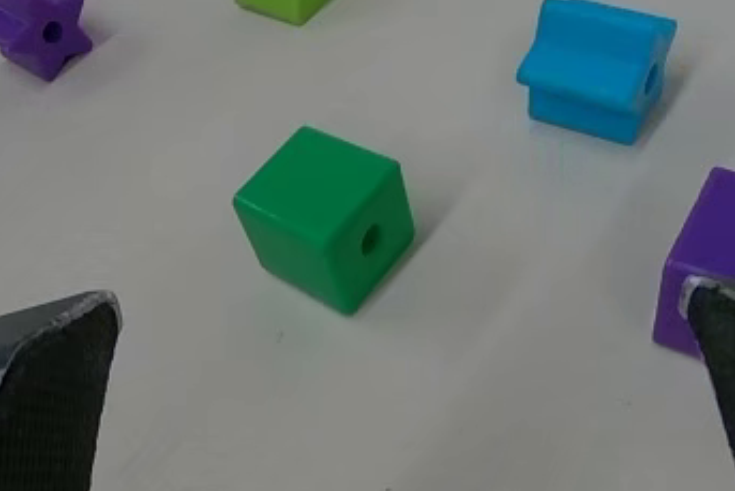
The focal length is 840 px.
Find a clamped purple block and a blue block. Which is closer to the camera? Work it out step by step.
Clamped purple block: at (31, 11), depth ≈ 27.5 cm
Blue block: at (592, 65), depth ≈ 20.6 cm
Compare the depths: 20.6 < 27.5
Closer: blue block
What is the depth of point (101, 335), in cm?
9.9
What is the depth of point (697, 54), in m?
0.221
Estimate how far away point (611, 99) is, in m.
0.202
